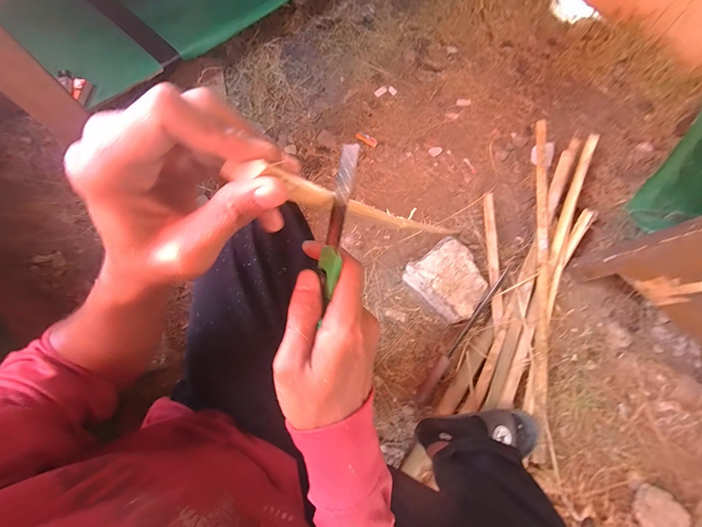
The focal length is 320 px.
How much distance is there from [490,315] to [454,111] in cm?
72.8

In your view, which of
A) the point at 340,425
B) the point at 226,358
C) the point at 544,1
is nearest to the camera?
the point at 340,425

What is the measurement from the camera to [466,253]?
2.837 ft

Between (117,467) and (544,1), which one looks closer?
(117,467)

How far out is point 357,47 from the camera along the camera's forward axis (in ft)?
3.749

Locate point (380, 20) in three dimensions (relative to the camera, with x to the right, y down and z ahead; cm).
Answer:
(10.9, -89.9, 117.7)

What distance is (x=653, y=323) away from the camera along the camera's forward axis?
0.984 meters

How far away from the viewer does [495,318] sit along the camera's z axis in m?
0.834

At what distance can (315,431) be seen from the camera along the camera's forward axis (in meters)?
0.199

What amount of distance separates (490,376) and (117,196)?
84.2cm

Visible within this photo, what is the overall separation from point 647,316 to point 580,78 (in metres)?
0.873

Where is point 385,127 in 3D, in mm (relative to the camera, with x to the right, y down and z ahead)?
(117, -459, 1077)

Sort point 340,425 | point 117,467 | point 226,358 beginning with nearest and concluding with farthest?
point 340,425 < point 117,467 < point 226,358

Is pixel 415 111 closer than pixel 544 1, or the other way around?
pixel 415 111

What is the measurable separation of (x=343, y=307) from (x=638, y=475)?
105.1 cm

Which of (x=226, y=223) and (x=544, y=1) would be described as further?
(x=544, y=1)

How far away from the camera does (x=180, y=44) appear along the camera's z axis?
2.302 ft

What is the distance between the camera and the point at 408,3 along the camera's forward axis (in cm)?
121.8

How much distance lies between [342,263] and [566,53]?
1533mm

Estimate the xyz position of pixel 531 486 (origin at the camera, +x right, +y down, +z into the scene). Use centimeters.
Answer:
(27.1, 33.3, 47.5)

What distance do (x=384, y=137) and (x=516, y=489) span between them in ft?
3.183

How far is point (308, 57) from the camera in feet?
3.675

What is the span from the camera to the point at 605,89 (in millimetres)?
1170
